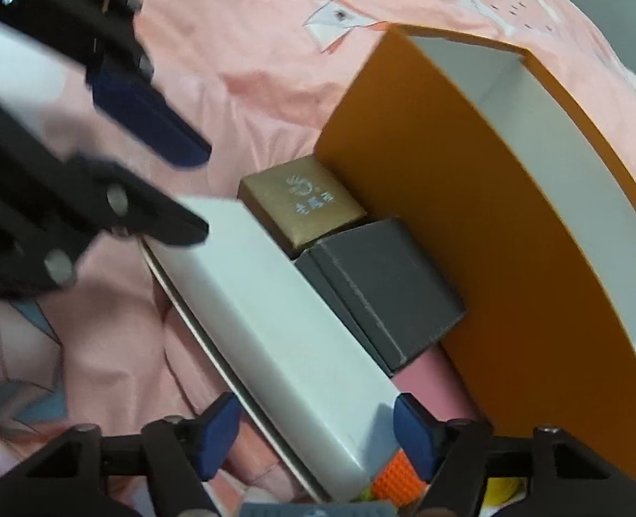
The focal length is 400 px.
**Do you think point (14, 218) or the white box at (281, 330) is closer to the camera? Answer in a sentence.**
It's point (14, 218).

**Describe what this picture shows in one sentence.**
Black gripper fingers with dark blue tips surround a white box on pink patterned fabric, with small gold and dark grey boxes and a large orange-brown open box beside it.

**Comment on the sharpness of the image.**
The image is somewhat soft and slightly blurry.

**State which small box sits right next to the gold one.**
The dark grey box is right next to the gold one.

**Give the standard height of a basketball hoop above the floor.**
10 feet (about 3.05 m)

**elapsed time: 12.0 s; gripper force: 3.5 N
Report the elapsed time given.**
12.0 s

